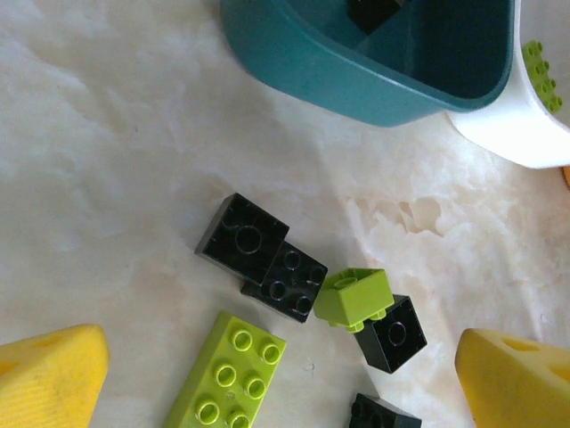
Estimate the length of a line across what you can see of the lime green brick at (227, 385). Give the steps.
True span ~ 3.5 cm
Opposite edges: (193, 368), (261, 402)
Apparent span = sqrt((261 - 193)**2 + (402 - 368)**2) = 76 px
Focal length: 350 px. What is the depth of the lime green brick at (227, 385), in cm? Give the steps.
Depth = focal length * true span / apparent span = 350 * 3.5 / 76 = 16.1 cm
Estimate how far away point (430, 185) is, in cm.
25.0
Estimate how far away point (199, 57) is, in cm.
18.5
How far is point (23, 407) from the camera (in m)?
0.065
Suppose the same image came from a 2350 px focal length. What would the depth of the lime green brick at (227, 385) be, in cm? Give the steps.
Depth = focal length * true span / apparent span = 2350 * 3.5 / 76 = 108.2 cm
